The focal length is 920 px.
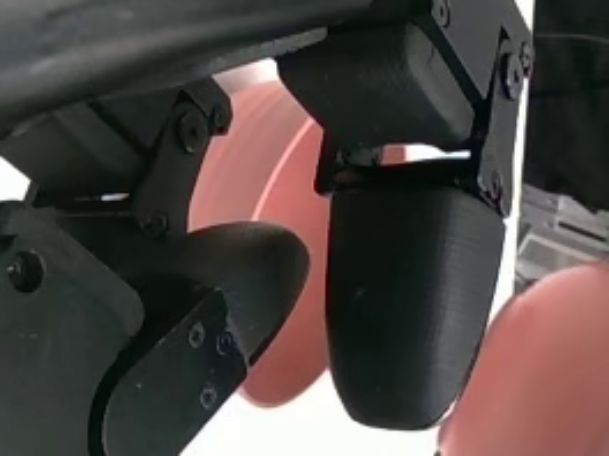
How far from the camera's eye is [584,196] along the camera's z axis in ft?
3.763

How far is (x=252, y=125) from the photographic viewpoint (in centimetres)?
30.7

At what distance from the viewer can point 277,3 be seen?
7.9 cm

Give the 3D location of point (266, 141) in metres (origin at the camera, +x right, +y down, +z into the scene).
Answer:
(-0.012, -0.028, 0.298)

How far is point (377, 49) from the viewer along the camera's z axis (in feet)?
0.379

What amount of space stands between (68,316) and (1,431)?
1.2cm

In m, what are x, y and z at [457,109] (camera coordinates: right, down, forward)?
(0.021, -0.016, 0.125)

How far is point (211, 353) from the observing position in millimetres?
106

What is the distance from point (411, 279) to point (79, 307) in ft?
0.177

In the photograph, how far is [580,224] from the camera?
3.910 ft

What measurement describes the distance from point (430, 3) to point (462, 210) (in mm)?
31

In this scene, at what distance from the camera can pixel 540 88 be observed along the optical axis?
3.451 feet

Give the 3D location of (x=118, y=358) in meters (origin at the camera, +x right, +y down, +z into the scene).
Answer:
(-0.019, 0.013, 0.095)

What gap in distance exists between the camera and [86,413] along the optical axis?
0.090 m

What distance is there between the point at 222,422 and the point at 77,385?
35.3 centimetres

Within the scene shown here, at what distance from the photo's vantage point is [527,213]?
1.225 metres
